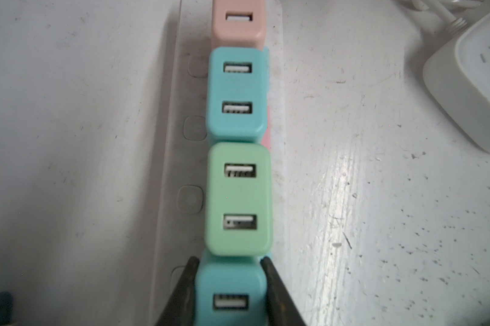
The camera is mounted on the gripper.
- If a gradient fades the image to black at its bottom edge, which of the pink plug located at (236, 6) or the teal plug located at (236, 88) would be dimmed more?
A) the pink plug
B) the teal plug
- B
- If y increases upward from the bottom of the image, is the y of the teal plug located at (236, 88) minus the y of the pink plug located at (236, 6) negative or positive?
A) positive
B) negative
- B
